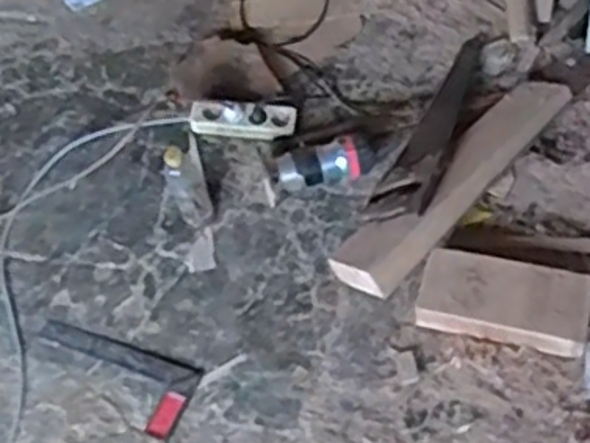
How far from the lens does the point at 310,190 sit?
1602 millimetres

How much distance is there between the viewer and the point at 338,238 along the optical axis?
5.181 feet

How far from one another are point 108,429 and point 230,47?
0.81 meters

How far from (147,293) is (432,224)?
19.85 inches

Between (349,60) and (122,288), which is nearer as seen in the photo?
(122,288)

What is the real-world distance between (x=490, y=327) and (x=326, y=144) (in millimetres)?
444

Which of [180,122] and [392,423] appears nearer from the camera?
[392,423]

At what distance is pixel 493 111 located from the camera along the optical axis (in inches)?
63.37

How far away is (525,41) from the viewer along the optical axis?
1.75 m

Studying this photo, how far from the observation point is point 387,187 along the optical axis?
5.078ft

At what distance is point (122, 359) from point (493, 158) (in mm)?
701

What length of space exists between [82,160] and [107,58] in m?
0.29

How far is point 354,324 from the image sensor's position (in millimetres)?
1468

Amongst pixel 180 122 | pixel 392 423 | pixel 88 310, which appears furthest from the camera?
pixel 180 122

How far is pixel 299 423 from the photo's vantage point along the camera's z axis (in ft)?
4.56

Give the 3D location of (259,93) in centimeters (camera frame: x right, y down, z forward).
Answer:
(-7.0, -25.1, 174.4)

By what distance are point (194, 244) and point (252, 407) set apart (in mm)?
328

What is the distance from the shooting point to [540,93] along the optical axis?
1.59 m

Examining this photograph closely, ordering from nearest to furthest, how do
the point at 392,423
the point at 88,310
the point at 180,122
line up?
the point at 392,423 < the point at 88,310 < the point at 180,122

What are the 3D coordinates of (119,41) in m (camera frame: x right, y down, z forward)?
(-0.374, -0.385, 1.918)

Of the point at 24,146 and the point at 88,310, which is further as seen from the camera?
the point at 24,146

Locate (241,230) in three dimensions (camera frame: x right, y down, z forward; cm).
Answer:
(-9.4, 1.6, 159.7)

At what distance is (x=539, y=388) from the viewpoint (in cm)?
136.3
